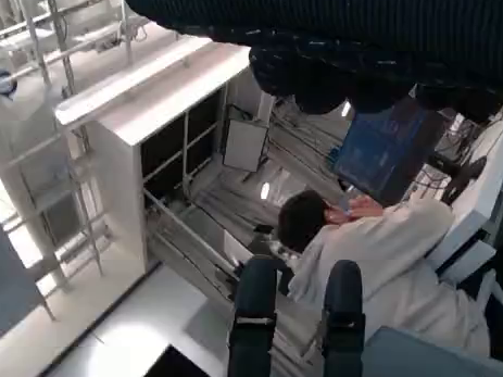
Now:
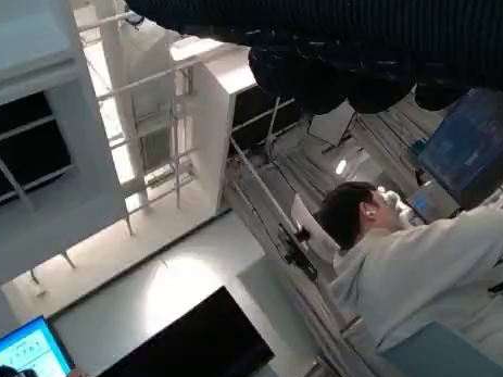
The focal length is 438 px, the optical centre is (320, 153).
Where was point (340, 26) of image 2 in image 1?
on the gripper
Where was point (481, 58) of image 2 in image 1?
on the gripper
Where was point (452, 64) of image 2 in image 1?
on the gripper
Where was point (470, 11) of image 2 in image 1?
on the gripper
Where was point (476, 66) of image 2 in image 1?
on the gripper
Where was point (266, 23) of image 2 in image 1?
on the gripper
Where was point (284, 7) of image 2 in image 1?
on the gripper
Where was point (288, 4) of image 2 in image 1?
on the gripper
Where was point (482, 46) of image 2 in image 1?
on the gripper
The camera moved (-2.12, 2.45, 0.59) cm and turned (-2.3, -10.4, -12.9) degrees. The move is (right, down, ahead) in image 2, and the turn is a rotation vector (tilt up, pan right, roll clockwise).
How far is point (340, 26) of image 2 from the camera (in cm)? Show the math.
Same point in image 1: it moves with the camera, so can't triangulate
Depth by eye ~ 7.1 cm
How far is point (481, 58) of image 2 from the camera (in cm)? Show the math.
Same point in image 1: it moves with the camera, so can't triangulate
Depth by eye ~ 6.3 cm
